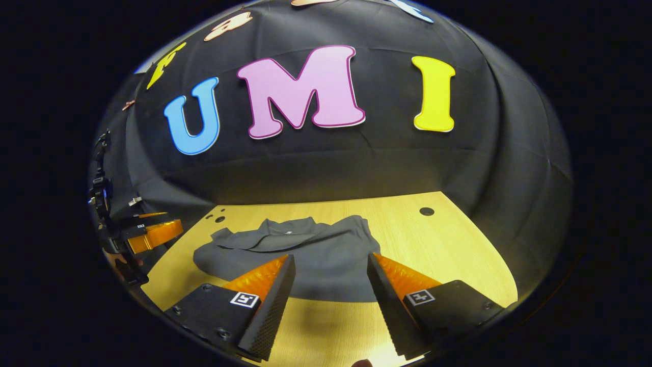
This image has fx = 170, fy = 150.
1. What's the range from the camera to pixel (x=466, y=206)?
53.4 cm
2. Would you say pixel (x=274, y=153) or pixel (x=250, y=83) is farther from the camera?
pixel (x=274, y=153)
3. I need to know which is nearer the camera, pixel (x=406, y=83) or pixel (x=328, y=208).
pixel (x=406, y=83)
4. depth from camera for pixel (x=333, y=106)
39.3 cm
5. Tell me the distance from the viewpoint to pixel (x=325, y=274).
31.3 cm
